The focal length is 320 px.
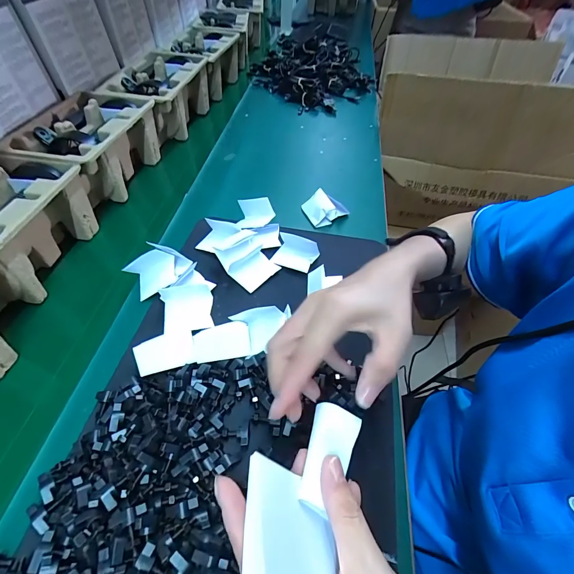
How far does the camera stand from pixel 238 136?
2.279 feet

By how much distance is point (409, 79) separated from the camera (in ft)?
2.144

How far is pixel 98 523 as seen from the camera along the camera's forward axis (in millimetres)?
248

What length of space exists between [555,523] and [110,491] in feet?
1.030

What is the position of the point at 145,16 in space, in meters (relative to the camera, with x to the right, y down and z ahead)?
(-0.307, -0.585, 0.701)

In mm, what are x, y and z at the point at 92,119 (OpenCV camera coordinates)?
(-337, -291, 560)

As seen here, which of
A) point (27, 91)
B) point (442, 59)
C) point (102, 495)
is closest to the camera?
point (102, 495)

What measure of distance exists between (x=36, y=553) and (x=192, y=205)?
19.15 inches

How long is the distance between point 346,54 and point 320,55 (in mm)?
102

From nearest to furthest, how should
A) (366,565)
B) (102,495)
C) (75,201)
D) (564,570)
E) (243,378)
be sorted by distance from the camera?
(366,565), (564,570), (102,495), (243,378), (75,201)

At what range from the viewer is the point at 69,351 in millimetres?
454

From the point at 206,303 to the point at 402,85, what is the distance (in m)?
0.608

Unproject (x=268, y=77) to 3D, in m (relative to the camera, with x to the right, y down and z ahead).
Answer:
(-0.050, -0.566, 0.877)

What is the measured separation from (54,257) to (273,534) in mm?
474

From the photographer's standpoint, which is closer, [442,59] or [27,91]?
[27,91]

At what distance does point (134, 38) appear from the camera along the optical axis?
688 millimetres

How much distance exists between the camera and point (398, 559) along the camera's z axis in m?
0.265

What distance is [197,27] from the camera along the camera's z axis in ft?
2.906

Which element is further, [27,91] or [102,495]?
[27,91]

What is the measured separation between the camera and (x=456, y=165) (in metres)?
0.759

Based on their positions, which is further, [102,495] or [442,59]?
[442,59]

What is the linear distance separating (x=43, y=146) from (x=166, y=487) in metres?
0.512

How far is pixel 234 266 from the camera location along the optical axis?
447mm
